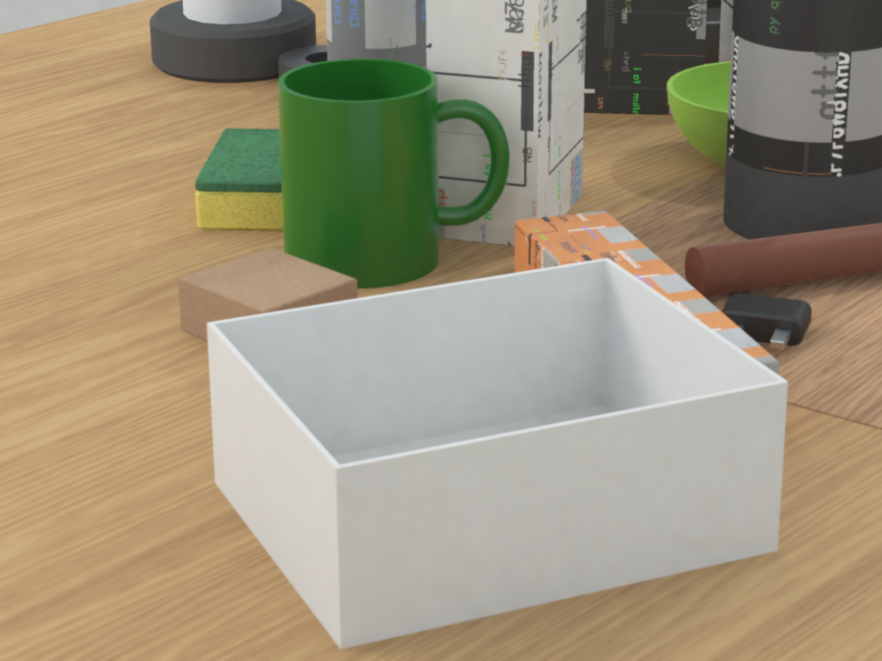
From the viewpoint of this photo, the bin @ (500,489) is 75.0 cm away.
From the viewpoint of this photo, the surface at (745,74) is 110.2 cm away.
From the viewpoint of this photo, the charger @ (769,318) is 99.2 cm away.
From the viewpoint of this photo, the mug @ (373,167) is 104.4 cm away.
From the viewpoint of this photo, the surface at (763,268) is 104.5 cm away.
From the viewpoint of this photo, the surface at (387,409) is 88.6 cm away.
Depth comparison of the surface at (708,194) and the surface at (439,441): the farther is the surface at (708,194).
